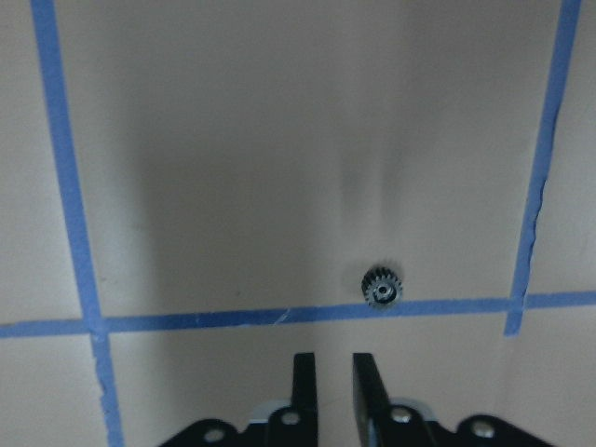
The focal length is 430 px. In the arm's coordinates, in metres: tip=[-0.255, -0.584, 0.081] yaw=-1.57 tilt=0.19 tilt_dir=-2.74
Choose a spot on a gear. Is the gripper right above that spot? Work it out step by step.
Gear: pixel (382, 284)
Where the gripper would land: (311, 283)
Error right in the image ~ 0.038 m
Error up in the image ~ 0.001 m
Image right, in the arm's axes = (cos(yaw), sin(yaw)) = (cos(-1.57), sin(-1.57)) = (0.001, -1.000)
Image up, in the arm's axes = (-sin(yaw), cos(yaw)) = (1.000, 0.001)
Move = error right * image right + error up * image up = 0.038 * (0.001, -1.000) + 0.001 * (1.000, 0.001) = (0.001, -0.038) m
Target = tip + move = (-0.255, -0.584) + (0.001, -0.038) = (-0.254, -0.622) m
Distance to move = sqrt(0.001**2 + (-0.038)**2) = 0.038 m
Lined up (within 0.02 m)? 0.038 >= 0.02, so no
